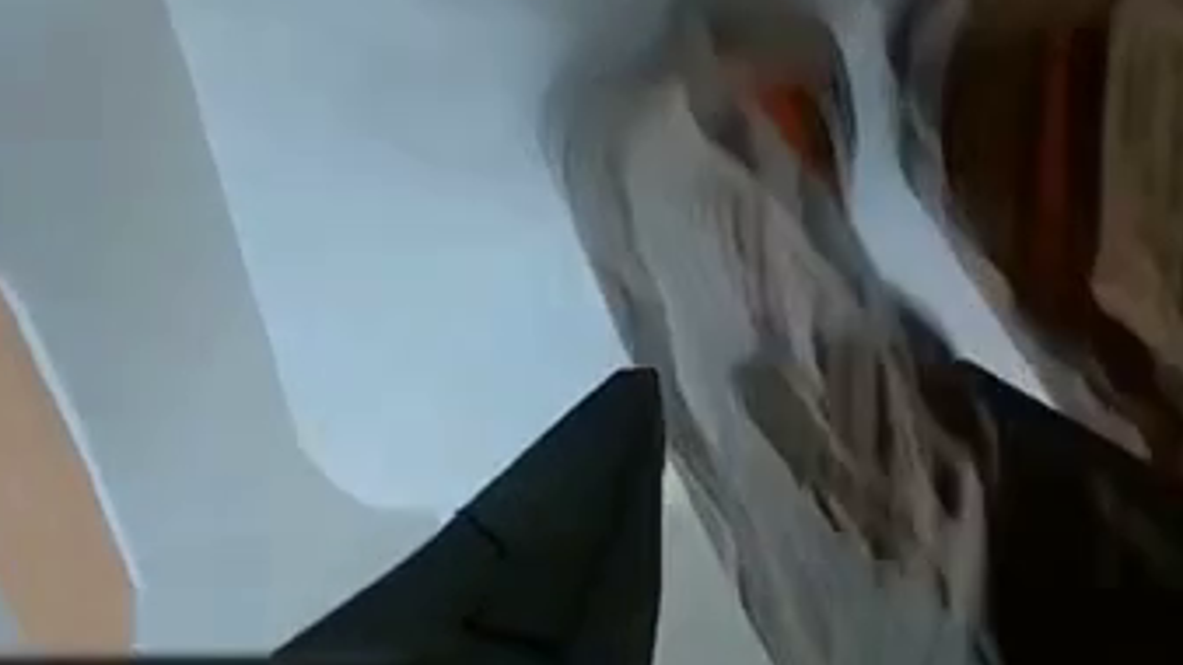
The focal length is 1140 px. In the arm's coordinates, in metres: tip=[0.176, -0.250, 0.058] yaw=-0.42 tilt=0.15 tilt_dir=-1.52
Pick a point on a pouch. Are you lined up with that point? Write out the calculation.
Pouch: pixel (764, 351)
Going straight down, the gripper lands at: (777, 408)
Error right in the picture: about -0.002 m
Error up in the picture: about 0.010 m
Picture right, in the arm's axes = (cos(yaw), sin(yaw)) = (cos(-0.42), sin(-0.42)) = (0.913, -0.408)
Picture up, in the arm's axes = (-sin(yaw), cos(yaw)) = (0.408, 0.913)
Move = error right * picture right + error up * picture up = -0.002 * (0.913, -0.408) + 0.010 * (0.408, 0.913) = (0.002, 0.010) m
Goal = tip + move = (0.176, -0.250) + (0.002, 0.010) = (0.178, -0.240) m
Length of the move = sqrt(0.002^2 + 0.010^2) = 0.010 m
Lined up (within 0.02 m)? 0.010 < 0.02, so yes
